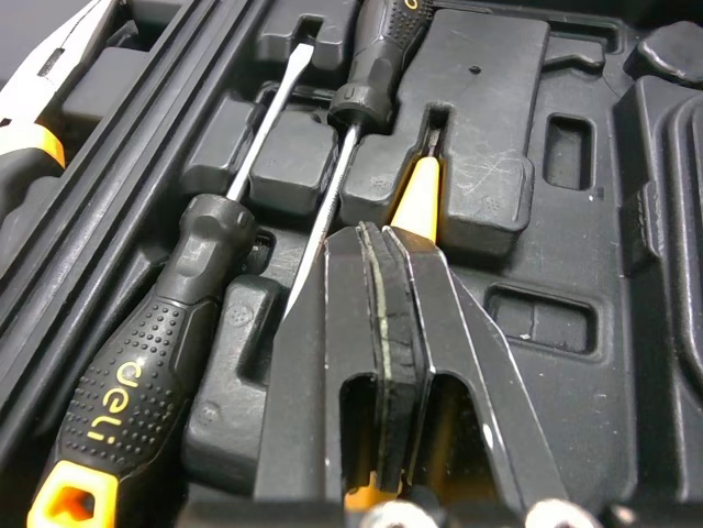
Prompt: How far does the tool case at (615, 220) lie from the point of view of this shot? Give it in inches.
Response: Roughly 4.9 inches.

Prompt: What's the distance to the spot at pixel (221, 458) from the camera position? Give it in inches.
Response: Roughly 3.6 inches.

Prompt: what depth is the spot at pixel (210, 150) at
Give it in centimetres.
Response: Roughly 12.8 centimetres.

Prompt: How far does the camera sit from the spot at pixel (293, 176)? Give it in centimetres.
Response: Roughly 12.2 centimetres.

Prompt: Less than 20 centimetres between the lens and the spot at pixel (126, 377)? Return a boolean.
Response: True

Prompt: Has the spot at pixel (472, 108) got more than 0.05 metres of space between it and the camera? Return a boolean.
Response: True

